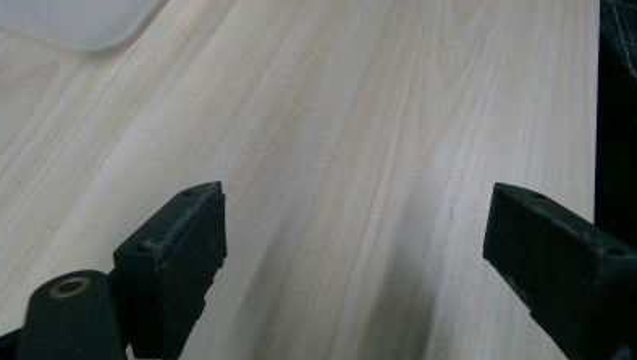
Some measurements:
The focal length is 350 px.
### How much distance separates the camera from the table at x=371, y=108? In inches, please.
Around 6.1 in.

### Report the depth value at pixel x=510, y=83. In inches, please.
Around 6.4 in.

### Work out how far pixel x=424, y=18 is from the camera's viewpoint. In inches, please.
Around 7.0 in.

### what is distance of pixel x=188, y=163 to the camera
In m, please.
Around 0.141 m.

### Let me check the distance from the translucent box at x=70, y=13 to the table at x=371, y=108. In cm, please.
Around 14.9 cm.

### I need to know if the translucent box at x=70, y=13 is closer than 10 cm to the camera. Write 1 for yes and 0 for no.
0

